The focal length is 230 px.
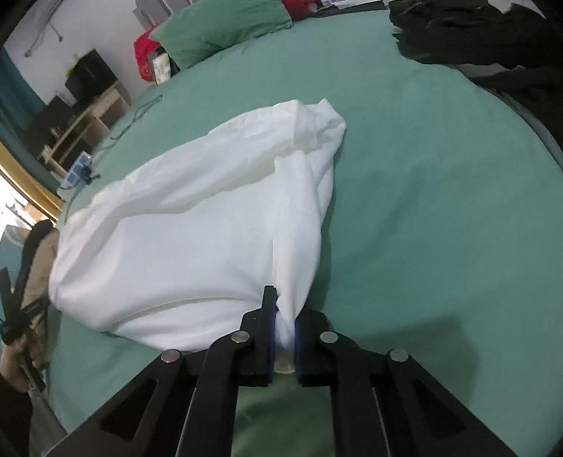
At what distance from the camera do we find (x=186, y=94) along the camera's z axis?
1.563ft

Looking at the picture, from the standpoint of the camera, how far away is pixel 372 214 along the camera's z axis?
0.131 m

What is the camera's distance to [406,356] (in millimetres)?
62

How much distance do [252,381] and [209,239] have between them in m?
0.110

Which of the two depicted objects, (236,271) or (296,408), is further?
(236,271)

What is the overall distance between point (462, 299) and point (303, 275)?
0.089m

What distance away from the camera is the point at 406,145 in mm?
148

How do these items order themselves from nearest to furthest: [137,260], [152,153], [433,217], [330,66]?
[433,217]
[137,260]
[330,66]
[152,153]

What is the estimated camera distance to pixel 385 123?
0.548 feet

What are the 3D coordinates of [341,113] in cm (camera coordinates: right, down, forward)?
(5.8, -11.2, 19.4)

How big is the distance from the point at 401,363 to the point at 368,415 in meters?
0.026

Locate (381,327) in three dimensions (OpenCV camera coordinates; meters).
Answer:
(0.050, 0.049, 0.097)

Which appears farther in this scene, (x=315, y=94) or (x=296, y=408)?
(x=315, y=94)

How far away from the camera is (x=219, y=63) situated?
1.894 feet

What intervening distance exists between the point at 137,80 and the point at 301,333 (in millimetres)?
2190

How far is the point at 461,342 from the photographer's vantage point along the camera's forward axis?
75 millimetres

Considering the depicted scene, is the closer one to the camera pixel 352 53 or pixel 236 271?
pixel 236 271

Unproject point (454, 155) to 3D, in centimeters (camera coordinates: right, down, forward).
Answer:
(13.1, -5.7, 12.7)

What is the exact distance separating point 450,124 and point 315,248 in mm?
168

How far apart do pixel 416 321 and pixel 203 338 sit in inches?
4.76

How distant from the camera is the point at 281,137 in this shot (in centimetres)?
17.2

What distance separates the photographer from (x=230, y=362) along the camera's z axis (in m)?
0.064

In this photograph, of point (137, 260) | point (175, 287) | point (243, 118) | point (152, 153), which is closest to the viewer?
point (175, 287)
